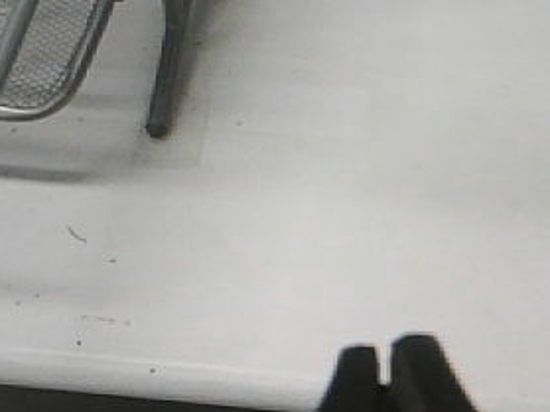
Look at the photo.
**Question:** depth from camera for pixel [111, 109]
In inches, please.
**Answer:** 18.3 in

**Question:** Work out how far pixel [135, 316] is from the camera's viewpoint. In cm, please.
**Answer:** 41.0 cm

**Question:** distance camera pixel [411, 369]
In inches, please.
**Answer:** 4.0 in

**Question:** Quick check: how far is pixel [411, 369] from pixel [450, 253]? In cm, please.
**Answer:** 32.0 cm

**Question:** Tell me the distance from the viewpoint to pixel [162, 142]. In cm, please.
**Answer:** 45.4 cm

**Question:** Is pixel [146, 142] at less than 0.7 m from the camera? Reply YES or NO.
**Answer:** YES

